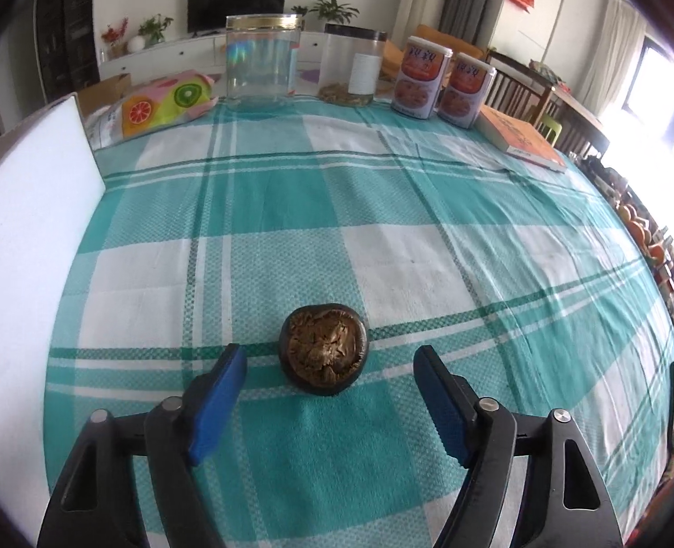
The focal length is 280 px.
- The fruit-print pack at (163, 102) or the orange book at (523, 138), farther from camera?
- The orange book, by depth.
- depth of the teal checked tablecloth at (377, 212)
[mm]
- Maybe 200 millimeters.
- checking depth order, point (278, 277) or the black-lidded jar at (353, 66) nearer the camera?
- point (278, 277)
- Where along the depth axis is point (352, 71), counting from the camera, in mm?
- Roughly 284 millimeters from the viewpoint.
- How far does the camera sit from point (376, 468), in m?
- About 0.103 meters from the camera.
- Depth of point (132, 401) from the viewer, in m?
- Its depth is about 0.098 meters.
